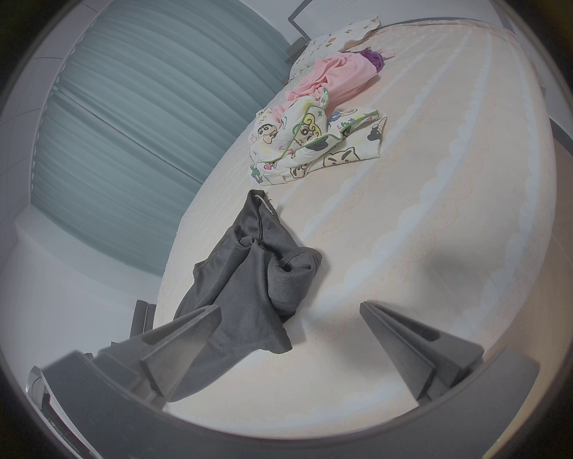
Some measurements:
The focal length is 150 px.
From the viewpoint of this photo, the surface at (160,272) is 1868 mm away.
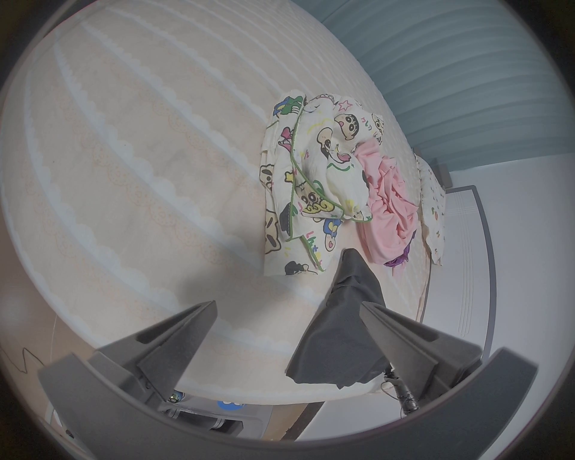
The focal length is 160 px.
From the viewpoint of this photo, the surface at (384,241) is 259 mm away.
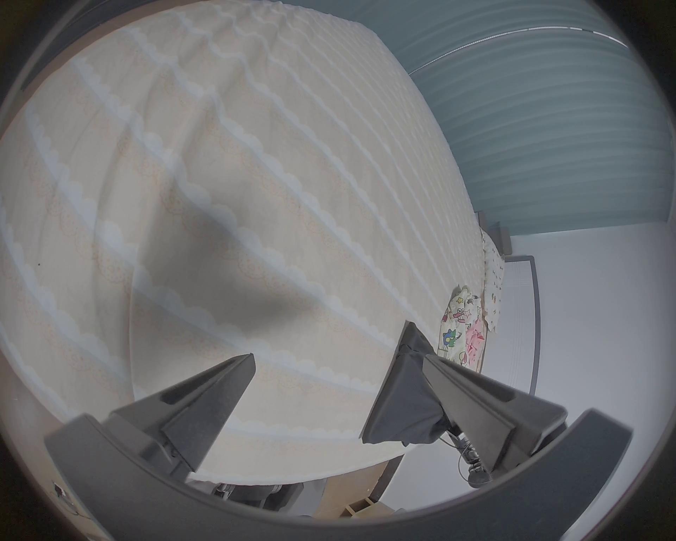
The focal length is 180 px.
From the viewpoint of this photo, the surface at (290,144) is 177 mm away.
